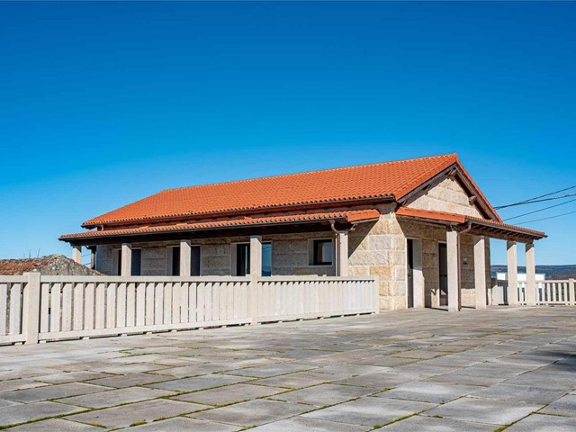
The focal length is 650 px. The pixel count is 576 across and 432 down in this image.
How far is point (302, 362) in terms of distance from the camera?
21.9 ft

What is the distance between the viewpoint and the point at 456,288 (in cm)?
1752

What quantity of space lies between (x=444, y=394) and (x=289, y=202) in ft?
52.5

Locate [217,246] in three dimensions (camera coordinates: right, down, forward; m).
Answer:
(-2.36, 1.01, 21.66)

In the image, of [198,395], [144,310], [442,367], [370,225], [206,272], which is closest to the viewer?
[198,395]

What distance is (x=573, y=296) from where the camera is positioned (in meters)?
22.5

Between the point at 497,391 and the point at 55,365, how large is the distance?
13.7ft

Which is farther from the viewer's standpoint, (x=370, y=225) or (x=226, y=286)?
(x=370, y=225)

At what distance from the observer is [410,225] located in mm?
18719

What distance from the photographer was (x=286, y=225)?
18.3 metres

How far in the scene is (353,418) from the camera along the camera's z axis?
400 cm

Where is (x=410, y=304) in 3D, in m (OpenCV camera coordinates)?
(3.61, 2.61, 19.05)

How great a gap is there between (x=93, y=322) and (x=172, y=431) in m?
6.01

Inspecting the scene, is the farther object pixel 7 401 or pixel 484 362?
pixel 484 362

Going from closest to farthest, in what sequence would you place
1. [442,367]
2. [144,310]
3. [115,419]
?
[115,419] < [442,367] < [144,310]

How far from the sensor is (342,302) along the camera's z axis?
1504 cm

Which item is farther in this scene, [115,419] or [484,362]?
[484,362]

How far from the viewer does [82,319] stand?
916 centimetres

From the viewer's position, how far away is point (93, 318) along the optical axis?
9.31 metres

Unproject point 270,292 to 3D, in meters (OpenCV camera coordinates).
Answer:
(-0.34, 1.49, 12.68)

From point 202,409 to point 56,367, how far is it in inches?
102

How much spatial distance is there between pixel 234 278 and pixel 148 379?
6.20 meters

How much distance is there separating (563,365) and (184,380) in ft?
12.2
